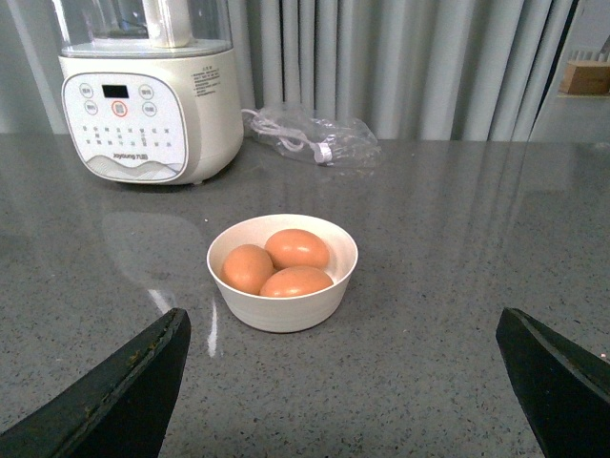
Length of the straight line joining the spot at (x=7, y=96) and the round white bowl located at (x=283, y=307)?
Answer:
Close to 80.6 cm.
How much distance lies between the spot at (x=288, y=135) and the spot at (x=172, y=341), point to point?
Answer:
roughly 59.8 cm
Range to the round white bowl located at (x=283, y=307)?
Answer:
About 26.4 cm.
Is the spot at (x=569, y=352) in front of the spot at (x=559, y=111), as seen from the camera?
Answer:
Yes
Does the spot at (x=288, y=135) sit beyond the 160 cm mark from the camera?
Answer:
No
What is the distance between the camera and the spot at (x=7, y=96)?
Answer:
Somewhere near 73.6 cm.
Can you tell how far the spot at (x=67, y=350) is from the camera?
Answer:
It's roughly 27.5 cm from the lens.
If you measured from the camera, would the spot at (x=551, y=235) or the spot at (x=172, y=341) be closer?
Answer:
The spot at (x=172, y=341) is closest.
